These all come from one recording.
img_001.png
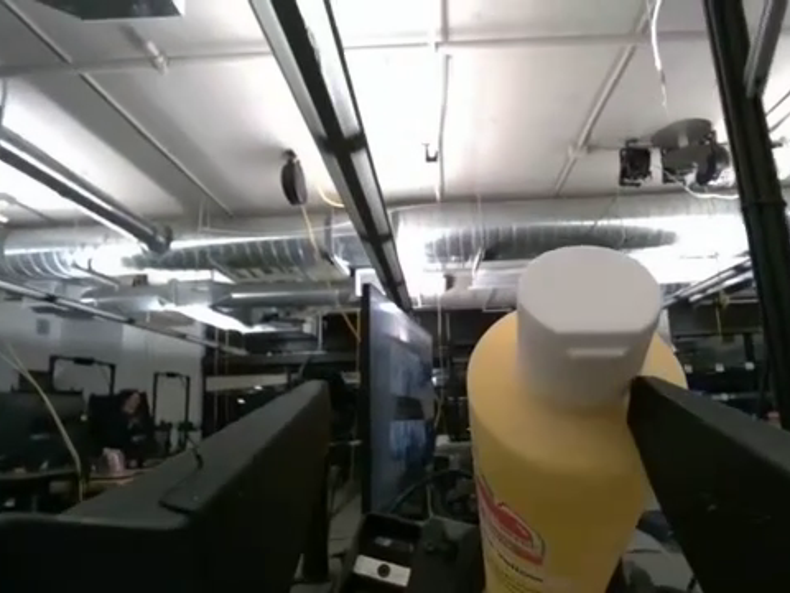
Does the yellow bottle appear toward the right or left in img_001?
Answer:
right
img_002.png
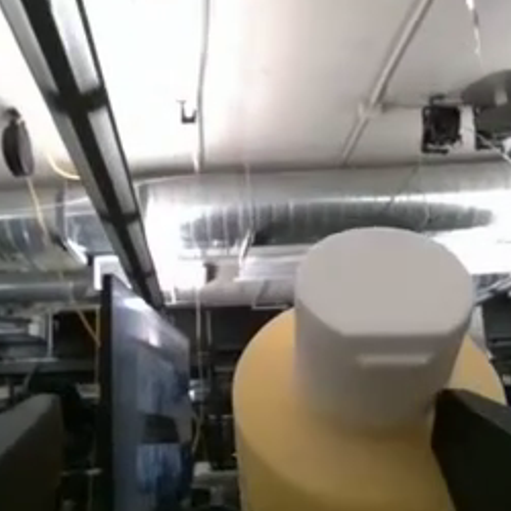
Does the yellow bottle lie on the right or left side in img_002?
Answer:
right
